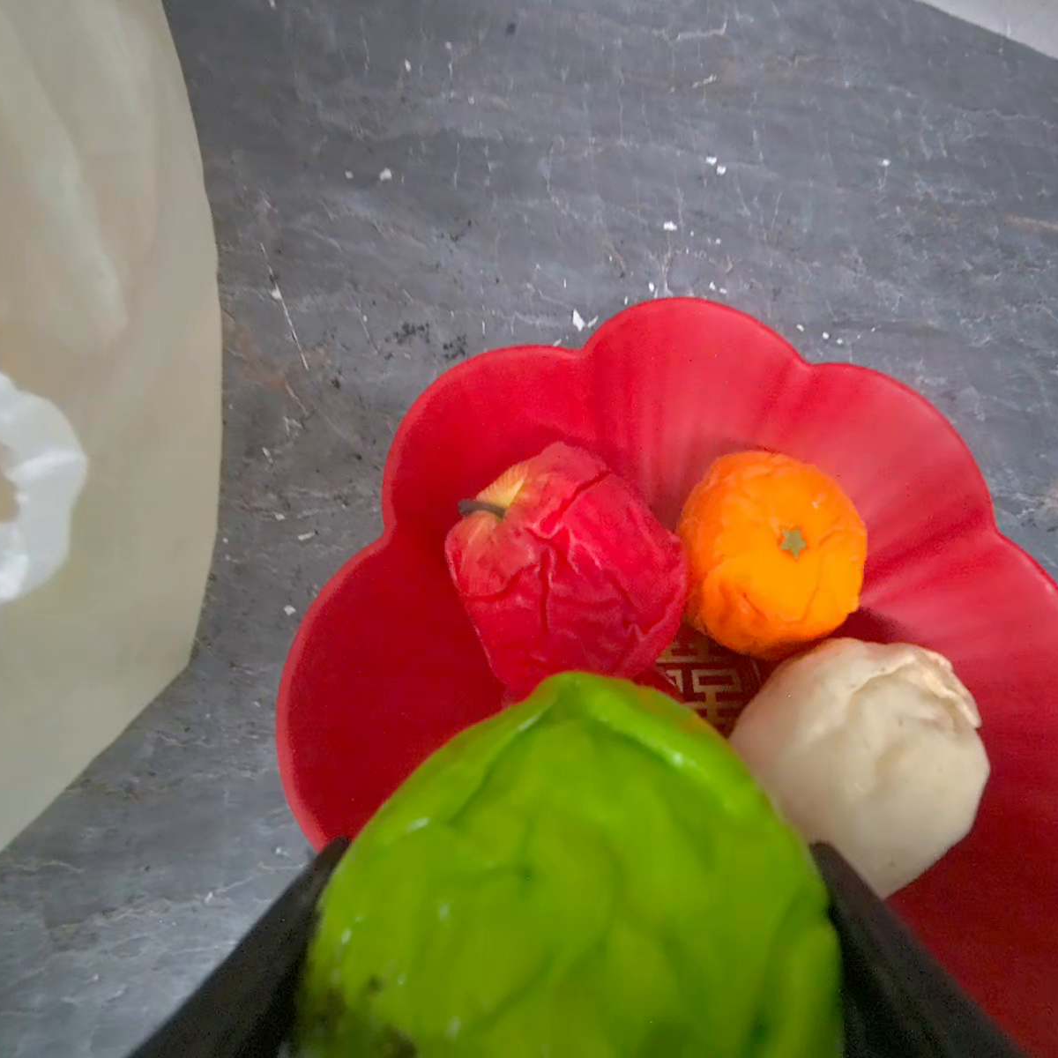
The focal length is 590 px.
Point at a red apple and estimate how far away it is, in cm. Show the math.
Location: (564, 567)
Endpoints: (469, 615), (667, 529)
Span in pixels = √((667 - 469)² + (615 - 529)²) = 216 px
Real span ≈ 6.3 cm
Distance = focal length · real span / span in pixels = 590 · 6.3 / 216 = 17.2 cm
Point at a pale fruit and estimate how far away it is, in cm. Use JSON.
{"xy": [867, 761], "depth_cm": 16.2}
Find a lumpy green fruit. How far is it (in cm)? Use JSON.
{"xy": [564, 924], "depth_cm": 6.4}
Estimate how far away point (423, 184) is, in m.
0.281
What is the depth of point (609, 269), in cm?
28.5
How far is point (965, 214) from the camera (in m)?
0.347
